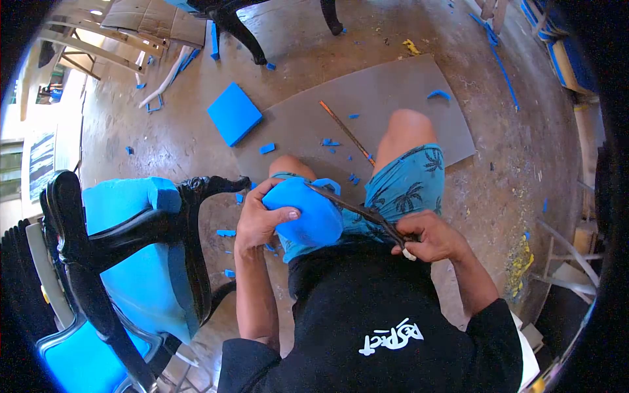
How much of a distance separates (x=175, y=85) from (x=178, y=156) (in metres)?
0.41

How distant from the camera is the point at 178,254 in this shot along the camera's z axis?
1.140 ft

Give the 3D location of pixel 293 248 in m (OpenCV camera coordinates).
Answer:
(-0.030, 0.132, 0.474)

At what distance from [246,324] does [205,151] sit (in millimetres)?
719

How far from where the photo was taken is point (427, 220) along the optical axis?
259 millimetres

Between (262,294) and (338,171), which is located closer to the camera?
(262,294)

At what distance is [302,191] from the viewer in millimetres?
270

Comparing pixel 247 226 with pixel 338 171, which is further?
pixel 338 171

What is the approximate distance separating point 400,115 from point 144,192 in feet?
1.88

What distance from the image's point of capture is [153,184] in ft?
0.98

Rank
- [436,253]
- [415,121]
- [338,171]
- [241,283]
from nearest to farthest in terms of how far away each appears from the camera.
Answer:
[436,253] < [241,283] < [415,121] < [338,171]

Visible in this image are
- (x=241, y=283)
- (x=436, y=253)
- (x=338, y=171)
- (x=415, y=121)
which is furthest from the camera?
(x=338, y=171)

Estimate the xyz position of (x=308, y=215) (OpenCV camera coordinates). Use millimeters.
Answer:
(5, 32, 287)

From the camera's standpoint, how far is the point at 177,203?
350mm

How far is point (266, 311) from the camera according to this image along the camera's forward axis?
0.33 m

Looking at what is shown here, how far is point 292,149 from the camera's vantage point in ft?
2.28

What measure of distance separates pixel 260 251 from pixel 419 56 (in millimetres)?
885

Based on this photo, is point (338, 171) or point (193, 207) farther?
point (338, 171)

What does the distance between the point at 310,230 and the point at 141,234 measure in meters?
0.31

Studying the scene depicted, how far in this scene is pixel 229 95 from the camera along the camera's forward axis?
704mm

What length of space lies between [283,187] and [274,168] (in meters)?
0.37

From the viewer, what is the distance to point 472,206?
629mm

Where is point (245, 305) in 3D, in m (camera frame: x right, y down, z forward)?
(-0.113, 0.209, 0.323)
